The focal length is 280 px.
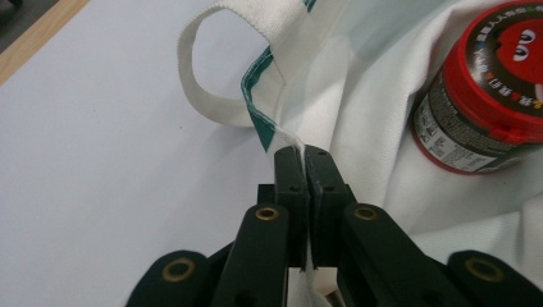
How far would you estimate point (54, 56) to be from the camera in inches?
10.94

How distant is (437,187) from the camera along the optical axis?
0.17m

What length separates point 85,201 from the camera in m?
0.21

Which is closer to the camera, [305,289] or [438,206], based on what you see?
[305,289]

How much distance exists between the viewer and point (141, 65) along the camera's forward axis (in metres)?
0.25

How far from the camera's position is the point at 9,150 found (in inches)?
9.68

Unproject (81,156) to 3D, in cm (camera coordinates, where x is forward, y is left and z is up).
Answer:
(23.0, 15.8, -0.3)

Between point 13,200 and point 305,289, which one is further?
point 13,200

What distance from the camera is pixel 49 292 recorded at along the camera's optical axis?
19.4 centimetres

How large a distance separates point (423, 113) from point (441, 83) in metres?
0.03

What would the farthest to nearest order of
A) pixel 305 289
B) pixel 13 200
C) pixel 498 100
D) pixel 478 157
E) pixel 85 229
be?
pixel 13 200 > pixel 85 229 > pixel 478 157 > pixel 498 100 > pixel 305 289

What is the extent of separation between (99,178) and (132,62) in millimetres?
112

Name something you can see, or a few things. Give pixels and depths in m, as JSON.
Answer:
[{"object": "jar", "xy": [487, 96], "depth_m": 0.115}]

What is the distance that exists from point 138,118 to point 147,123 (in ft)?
0.04

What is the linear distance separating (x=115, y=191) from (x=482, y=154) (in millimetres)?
240

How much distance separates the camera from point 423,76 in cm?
14.6

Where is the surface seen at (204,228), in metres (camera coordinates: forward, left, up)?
(0.190, 0.046, -0.051)

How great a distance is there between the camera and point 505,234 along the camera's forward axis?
0.15 meters
